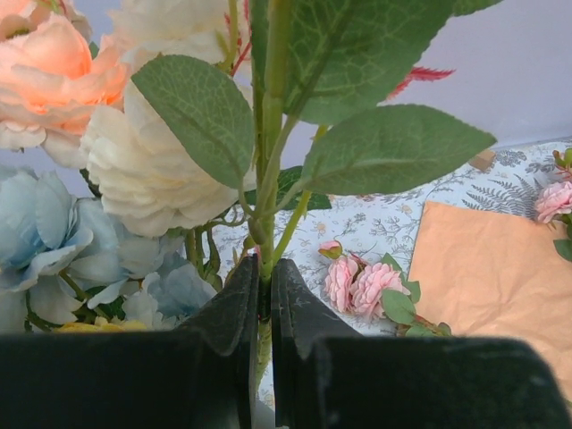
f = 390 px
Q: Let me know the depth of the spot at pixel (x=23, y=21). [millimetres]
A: 182 millimetres.
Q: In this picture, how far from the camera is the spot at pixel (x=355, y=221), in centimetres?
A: 61.6 centimetres.
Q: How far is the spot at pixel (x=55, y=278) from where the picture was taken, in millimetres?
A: 162 millimetres.
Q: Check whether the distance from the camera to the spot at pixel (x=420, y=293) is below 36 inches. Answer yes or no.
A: Yes.
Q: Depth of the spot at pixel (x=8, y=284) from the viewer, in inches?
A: 5.7 inches.
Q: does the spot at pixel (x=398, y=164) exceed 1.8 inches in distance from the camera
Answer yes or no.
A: Yes.
